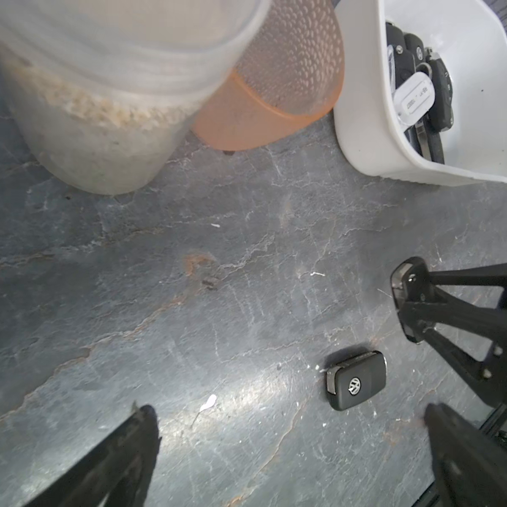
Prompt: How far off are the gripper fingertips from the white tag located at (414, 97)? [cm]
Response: 24.8

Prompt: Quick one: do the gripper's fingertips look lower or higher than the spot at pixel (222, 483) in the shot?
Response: higher

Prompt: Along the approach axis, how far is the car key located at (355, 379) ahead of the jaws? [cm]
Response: 10.0

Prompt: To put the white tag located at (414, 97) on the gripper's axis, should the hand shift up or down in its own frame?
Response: up

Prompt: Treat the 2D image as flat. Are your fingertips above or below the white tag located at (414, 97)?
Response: below

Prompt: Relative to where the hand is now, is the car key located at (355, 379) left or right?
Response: right

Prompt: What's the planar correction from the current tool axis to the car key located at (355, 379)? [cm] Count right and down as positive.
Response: [5.2, 9.8]

